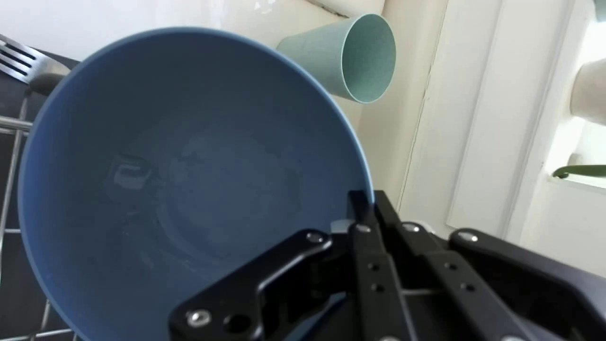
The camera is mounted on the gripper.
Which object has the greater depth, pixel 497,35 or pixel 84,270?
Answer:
pixel 497,35
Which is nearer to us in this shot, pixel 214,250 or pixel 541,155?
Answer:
pixel 214,250
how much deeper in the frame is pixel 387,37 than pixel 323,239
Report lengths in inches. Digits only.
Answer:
9.8
